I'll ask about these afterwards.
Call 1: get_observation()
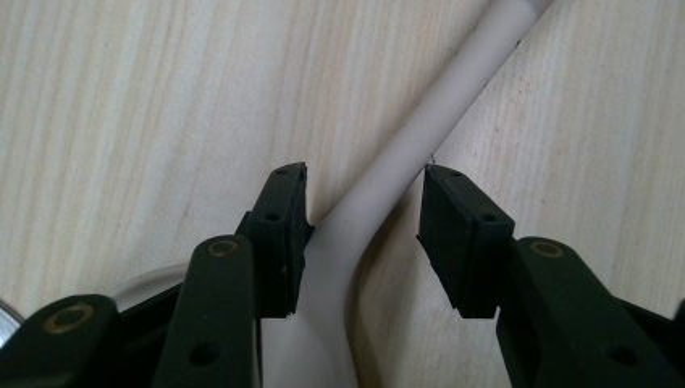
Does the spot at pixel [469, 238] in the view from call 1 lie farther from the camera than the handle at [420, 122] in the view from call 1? Nope.
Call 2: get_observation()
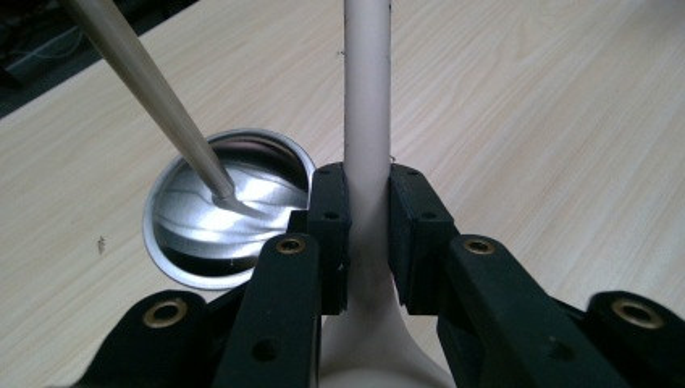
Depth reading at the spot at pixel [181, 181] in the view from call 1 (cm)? 11.9 cm.
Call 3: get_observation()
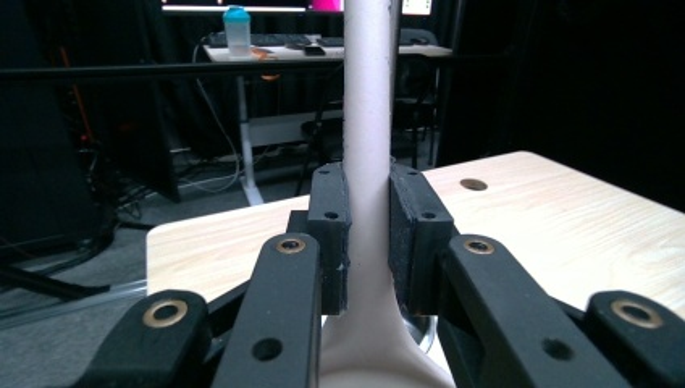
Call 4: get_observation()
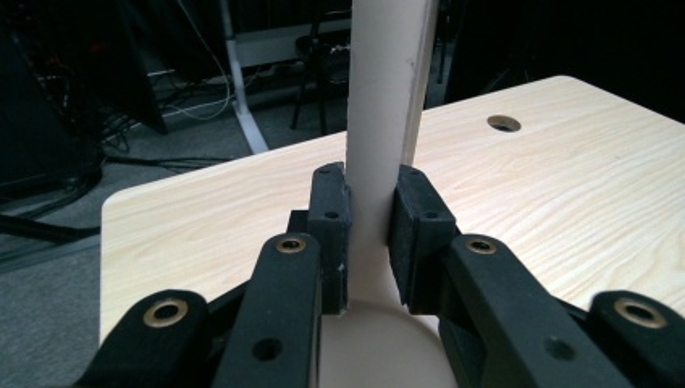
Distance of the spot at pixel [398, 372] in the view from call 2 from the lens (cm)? 10.5 cm.
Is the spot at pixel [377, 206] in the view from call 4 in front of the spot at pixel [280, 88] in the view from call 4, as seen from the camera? Yep.
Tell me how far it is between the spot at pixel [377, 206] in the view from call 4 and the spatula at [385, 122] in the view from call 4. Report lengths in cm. 2.3 cm.
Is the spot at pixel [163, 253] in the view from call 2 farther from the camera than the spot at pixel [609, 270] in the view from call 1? Yep.
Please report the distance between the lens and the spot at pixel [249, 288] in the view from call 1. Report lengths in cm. 6.1 cm.
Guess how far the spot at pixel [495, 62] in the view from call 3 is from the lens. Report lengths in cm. 142.6 cm.
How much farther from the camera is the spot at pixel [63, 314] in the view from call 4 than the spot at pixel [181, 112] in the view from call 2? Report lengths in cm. 74.9 cm.
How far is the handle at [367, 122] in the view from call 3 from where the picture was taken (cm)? 9.9 cm.
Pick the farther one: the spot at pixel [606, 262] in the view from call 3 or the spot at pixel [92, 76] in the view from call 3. The spot at pixel [92, 76] in the view from call 3.
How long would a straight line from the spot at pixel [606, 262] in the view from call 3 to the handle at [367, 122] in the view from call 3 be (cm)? 51.9 cm.
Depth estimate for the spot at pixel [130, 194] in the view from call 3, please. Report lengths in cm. 170.5 cm.
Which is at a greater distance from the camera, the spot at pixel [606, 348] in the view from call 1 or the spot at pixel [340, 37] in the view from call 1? The spot at pixel [340, 37] in the view from call 1.
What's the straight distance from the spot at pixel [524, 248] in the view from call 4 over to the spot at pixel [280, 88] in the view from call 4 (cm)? 179.1 cm.
